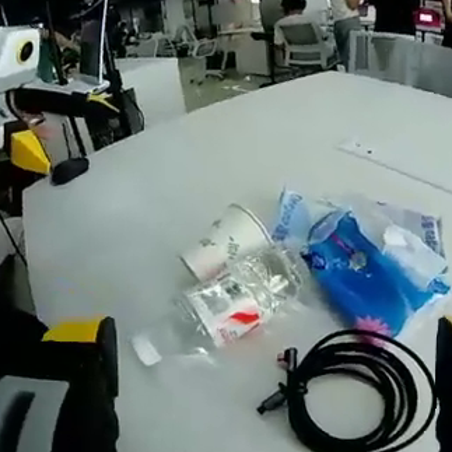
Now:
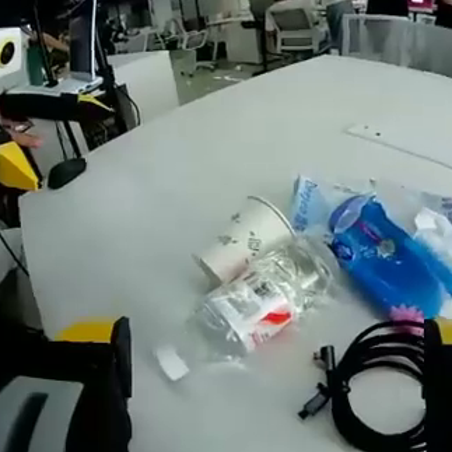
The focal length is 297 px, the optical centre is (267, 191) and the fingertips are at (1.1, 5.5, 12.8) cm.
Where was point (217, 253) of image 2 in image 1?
[197, 254]
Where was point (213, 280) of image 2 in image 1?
[192, 278]
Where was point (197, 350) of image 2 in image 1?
[169, 340]
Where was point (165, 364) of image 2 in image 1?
[139, 350]
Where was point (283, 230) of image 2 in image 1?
[260, 237]
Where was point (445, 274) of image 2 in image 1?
[410, 290]
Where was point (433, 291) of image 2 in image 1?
[397, 305]
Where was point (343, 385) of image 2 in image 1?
[300, 386]
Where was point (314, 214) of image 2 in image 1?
[295, 225]
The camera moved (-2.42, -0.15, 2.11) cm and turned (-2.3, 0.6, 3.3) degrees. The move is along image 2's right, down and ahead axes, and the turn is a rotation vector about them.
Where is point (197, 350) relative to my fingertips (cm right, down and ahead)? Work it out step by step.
Match in image 1: (169, 340)
Lens distortion: too large to triangulate
Depth by eye ≈ 24.1 cm
Right of the camera ≈ -6.5 cm
Down from the camera ≈ 14.8 cm
Offset = (right, down, depth) - fingertips = (-6.5, 14.8, 24.1) - (1.1, 5.5, 12.8) = (-7.6, 9.3, 11.3) cm
Between the fingers? no
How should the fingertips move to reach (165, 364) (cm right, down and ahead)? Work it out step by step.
Match in image 1: (139, 350)
Lens distortion: too large to triangulate
Depth by eye ≈ 19.8 cm
Right of the camera ≈ -8.1 cm
Down from the camera ≈ 13.9 cm
Offset = (right, down, depth) - fingertips = (-8.1, 13.9, 19.8) - (1.1, 5.5, 12.8) = (-9.2, 8.4, 7.0) cm
Between the fingers? no
